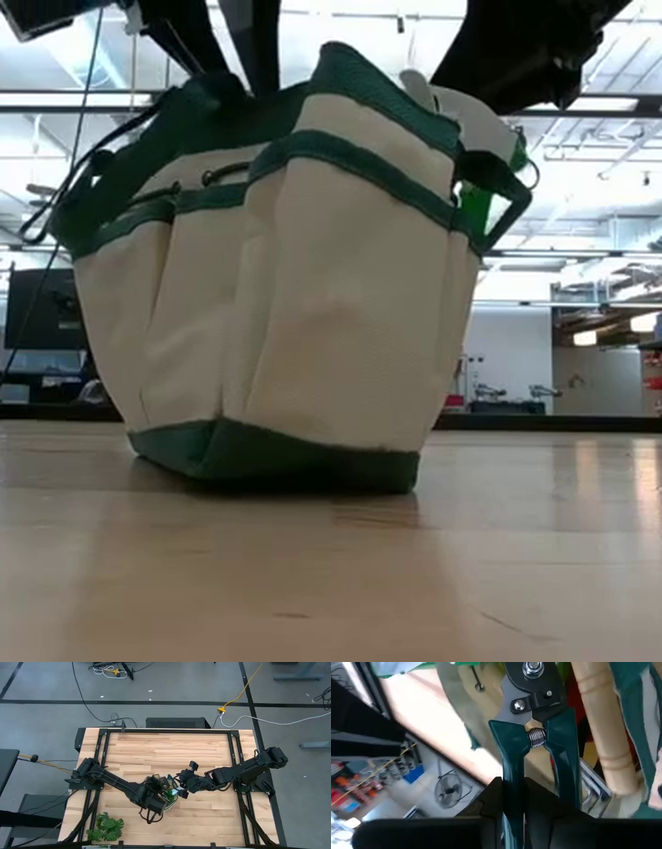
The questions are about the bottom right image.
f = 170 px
What's the depth of the pruning shears @ (538, 709) in this frame?
[a] 5.5cm
[b] 9.8cm
Answer:
b
If you measured straight from the surface at (577, 803) to the pruning shears @ (538, 709) with a ruler, what would you get?
[a] 10.8cm
[b] 5.9cm
Answer:
b
Seen from the camera, which is farther off, the surface at (432, 702) or the surface at (577, 803)?
[a] the surface at (432, 702)
[b] the surface at (577, 803)
Answer:
a
What distance separates the surface at (507, 690) from the camera?
[a] 15.4cm
[b] 24.3cm
[c] 9.7cm
[d] 6.2cm
Answer:
c
Distance between the surface at (526, 778) and the surface at (367, 740) please
[a] 36.7cm
[b] 67.7cm
[c] 19.9cm
[d] 10.7cm
Answer:
d
Which one is closer up, the surface at (390, 806) or the surface at (526, 778)?
[a] the surface at (390, 806)
[b] the surface at (526, 778)
Answer:
b
distance from camera to the surface at (367, 740)?
[a] 11.0cm
[b] 15.9cm
Answer:
a
What's the length of the vector from the surface at (432, 702) to the surface at (390, 806)?
[a] 555.0cm
[b] 268.0cm
[c] 1149.3cm
[d] 129.4cm
Answer:
a
